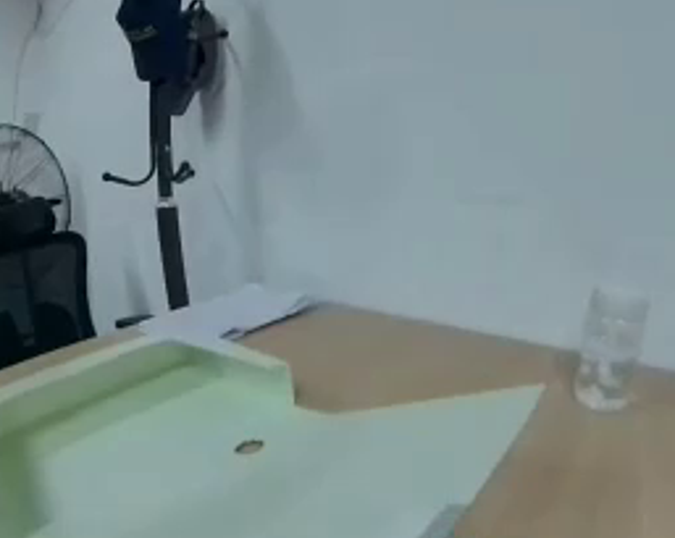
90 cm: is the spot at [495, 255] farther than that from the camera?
no
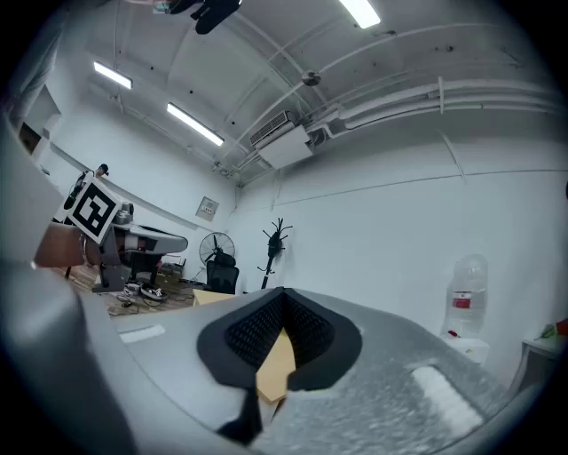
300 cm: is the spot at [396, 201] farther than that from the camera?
no
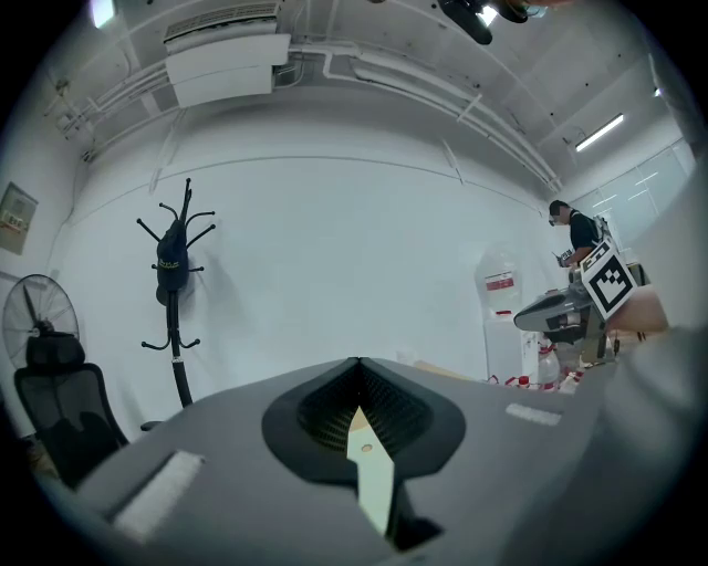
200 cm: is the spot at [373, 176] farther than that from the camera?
no
